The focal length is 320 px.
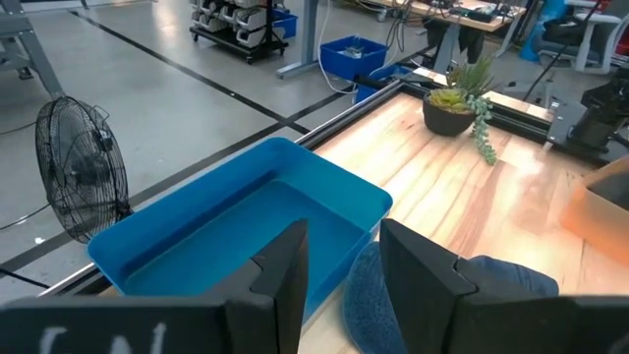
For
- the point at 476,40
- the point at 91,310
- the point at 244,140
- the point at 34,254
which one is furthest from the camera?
the point at 476,40

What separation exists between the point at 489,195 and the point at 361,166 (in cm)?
19.6

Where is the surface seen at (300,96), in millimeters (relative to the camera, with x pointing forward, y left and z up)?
(2592, 138, 678)

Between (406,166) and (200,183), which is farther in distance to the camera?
(406,166)

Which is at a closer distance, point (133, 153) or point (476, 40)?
point (133, 153)

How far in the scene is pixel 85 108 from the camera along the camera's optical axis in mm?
1072

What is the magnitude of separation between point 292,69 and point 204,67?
0.79m

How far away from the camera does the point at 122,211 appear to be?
3.651 feet

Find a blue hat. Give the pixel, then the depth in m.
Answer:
[370,307], 0.289 m

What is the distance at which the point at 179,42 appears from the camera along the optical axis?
3272mm

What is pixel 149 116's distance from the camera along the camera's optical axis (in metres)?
2.17

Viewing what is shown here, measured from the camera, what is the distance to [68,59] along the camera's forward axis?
2.72 m

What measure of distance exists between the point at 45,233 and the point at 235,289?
67.78 inches

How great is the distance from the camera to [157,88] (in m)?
2.50

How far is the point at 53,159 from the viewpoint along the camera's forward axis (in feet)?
3.72

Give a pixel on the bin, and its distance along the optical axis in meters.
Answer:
(246, 221), 0.390 meters

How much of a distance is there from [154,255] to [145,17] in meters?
4.45

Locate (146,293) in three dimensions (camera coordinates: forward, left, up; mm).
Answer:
(309, 167, -111)

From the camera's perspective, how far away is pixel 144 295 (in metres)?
0.31
